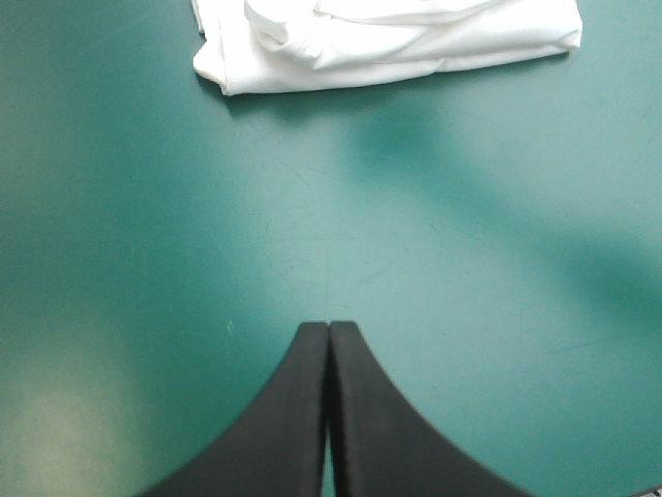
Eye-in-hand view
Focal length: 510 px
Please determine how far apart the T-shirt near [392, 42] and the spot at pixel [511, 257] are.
Close to 17.0 centimetres.
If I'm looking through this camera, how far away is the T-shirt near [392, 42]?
It's 36.1 centimetres away.
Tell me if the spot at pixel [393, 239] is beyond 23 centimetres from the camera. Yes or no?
yes
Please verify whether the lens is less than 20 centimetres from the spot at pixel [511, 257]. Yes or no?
no
